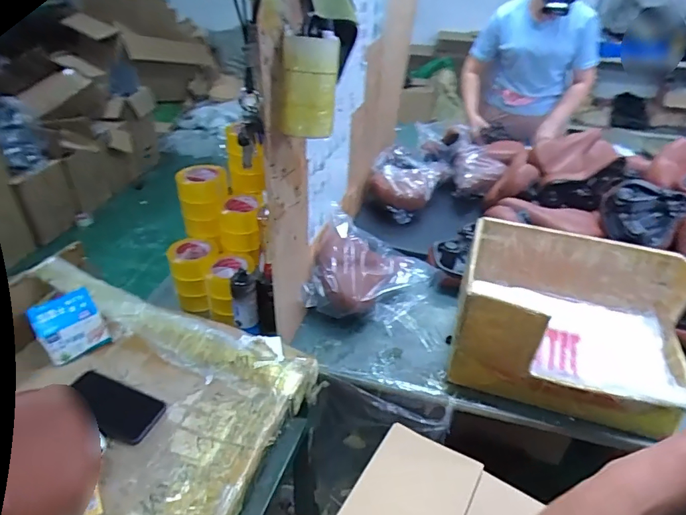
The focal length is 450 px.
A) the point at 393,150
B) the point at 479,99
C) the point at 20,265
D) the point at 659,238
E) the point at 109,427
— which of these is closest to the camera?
the point at 109,427

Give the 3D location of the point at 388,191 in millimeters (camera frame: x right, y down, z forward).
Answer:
(144, -210, 1445)

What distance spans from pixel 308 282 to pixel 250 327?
0.518 ft

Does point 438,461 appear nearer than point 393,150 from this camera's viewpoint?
Yes

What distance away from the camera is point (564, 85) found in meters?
1.810

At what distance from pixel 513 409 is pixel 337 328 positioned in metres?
0.388

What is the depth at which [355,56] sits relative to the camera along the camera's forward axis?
0.998 meters

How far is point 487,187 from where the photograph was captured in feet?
4.651

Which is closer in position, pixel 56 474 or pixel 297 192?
pixel 56 474

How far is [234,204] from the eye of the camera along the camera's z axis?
41.88 inches

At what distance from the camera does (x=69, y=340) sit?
2.643ft

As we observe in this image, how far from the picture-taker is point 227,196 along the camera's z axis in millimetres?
1067

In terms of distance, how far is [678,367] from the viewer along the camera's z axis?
86.8 centimetres

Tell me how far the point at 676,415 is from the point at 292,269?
0.728 meters

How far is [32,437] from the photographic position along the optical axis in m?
0.631

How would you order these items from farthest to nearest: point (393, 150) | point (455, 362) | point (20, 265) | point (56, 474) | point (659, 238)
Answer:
point (20, 265) → point (393, 150) → point (659, 238) → point (455, 362) → point (56, 474)

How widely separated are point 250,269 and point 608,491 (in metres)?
0.791

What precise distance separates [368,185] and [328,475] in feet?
2.727

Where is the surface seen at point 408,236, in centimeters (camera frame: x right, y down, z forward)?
(18.2, -5.8, 127.0)

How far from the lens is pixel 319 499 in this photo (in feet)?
3.631

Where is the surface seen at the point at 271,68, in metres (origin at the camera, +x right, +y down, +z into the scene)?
(-0.103, -0.272, 0.652)

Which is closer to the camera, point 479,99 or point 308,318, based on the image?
point 308,318

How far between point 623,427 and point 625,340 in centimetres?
20.6
